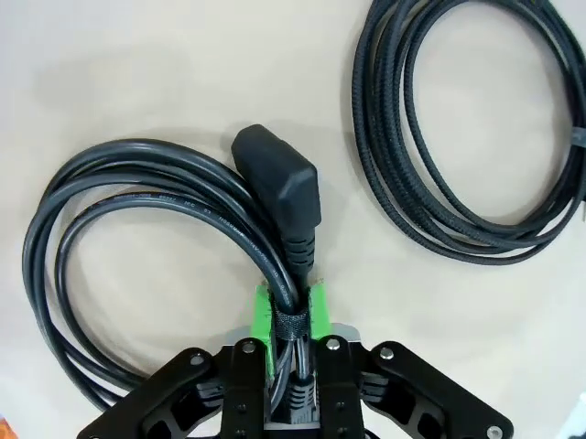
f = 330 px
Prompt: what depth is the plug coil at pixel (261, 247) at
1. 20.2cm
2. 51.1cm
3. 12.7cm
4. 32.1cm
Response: 3

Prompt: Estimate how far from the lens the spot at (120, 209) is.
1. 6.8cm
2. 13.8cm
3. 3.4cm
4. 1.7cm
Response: 2

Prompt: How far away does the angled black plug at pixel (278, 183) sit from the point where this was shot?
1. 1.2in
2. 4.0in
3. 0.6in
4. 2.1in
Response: 2

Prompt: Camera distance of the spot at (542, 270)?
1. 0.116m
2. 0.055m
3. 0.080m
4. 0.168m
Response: 4

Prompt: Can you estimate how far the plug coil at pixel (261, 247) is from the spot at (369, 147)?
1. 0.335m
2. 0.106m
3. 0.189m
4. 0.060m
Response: 4

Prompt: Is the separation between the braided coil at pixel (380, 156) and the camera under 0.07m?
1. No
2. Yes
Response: 1

